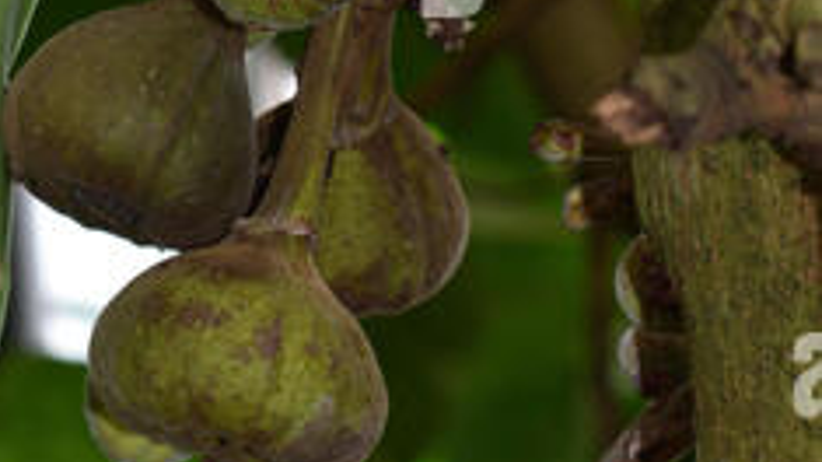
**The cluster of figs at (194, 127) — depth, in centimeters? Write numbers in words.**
Fifty-one centimetres

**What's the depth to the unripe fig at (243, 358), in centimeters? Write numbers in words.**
Forty-eight centimetres

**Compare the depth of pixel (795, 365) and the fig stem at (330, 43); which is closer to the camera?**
Pixel (795, 365)

